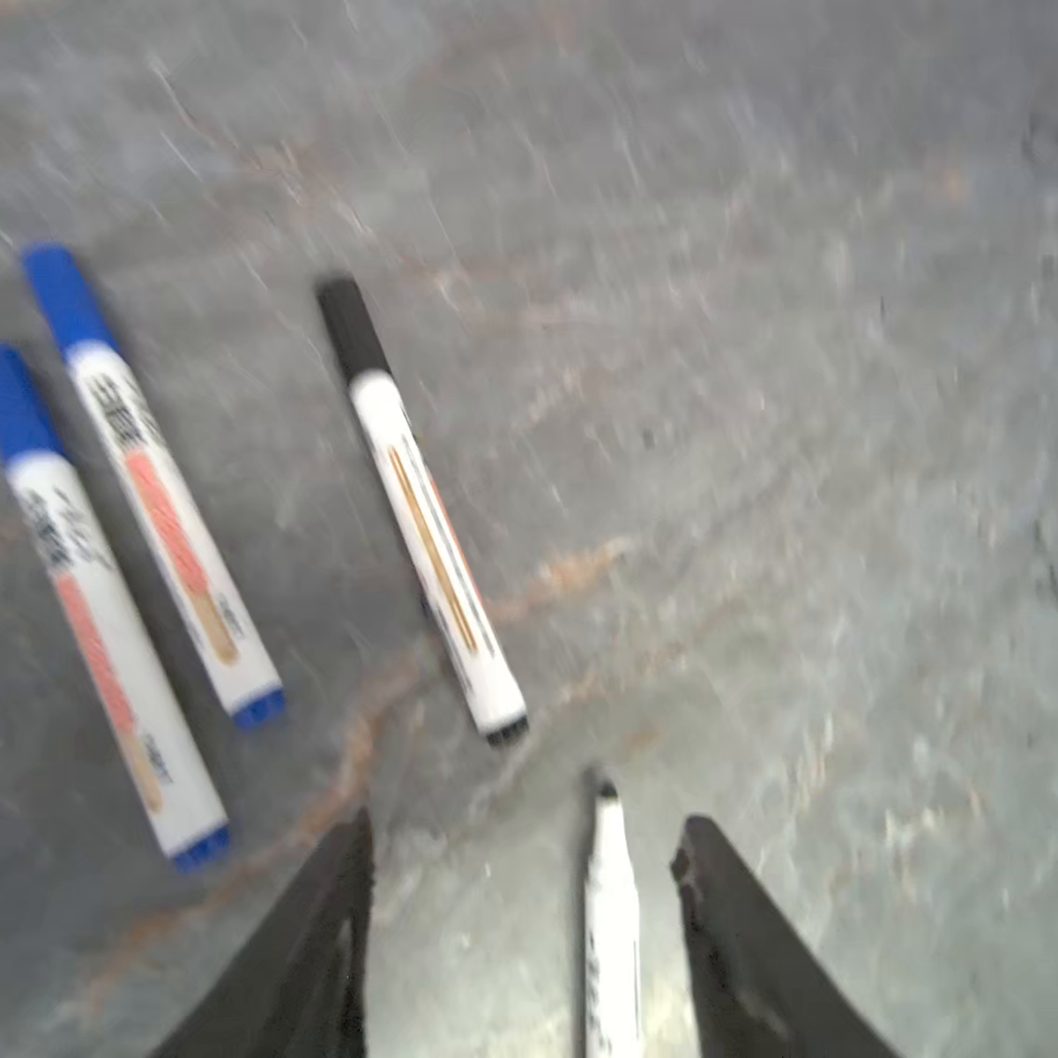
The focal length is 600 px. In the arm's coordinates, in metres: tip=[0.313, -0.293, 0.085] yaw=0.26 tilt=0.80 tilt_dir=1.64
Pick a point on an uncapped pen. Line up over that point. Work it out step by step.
Uncapped pen: at (610, 915)
Spot straight below the gripper: (454, 809)
Gap right in the image ~ 0.039 m
Gap up in the image ~ -0.023 m
Image right, in the arm's axes = (cos(yaw), sin(yaw)) = (cos(0.26), sin(0.26)) = (0.966, 0.257)
Image up, in the arm's axes = (-sin(yaw), cos(yaw)) = (-0.257, 0.966)
Move = gap right * image right + gap up * image up = 0.039 * (0.966, 0.257) + (-0.023) * (-0.257, 0.966) = (0.044, -0.012) m
New position = tip + move = (0.313, -0.293) + (0.044, -0.012) = (0.357, -0.305) m
Distance to move = sqrt(0.044**2 + (-0.012)**2) = 0.046 m
Lined up before the move (within 0.02 m)? 0.046 >= 0.02, so no
